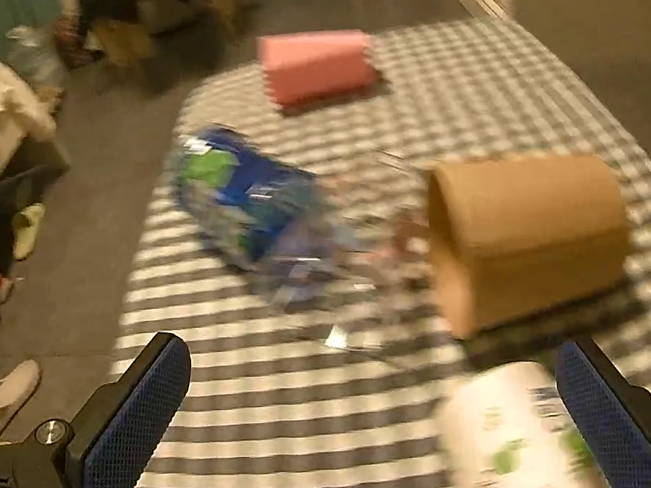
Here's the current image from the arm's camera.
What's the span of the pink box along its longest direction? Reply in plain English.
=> Judging from the image, the pink box is about 9.6 cm long.
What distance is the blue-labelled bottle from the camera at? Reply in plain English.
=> The distance between the camera and the blue-labelled bottle comes out to 23.4 cm.
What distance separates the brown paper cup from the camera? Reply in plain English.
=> Measured from the camera, the brown paper cup is 17.3 cm away.
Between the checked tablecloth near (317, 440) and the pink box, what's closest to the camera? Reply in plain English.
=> Comparing the checked tablecloth with the pink box, the nearer to the camera is the checked tablecloth.
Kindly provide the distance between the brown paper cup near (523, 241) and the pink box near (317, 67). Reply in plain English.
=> The direct distance between the brown paper cup and the pink box works out to 26.9 cm.
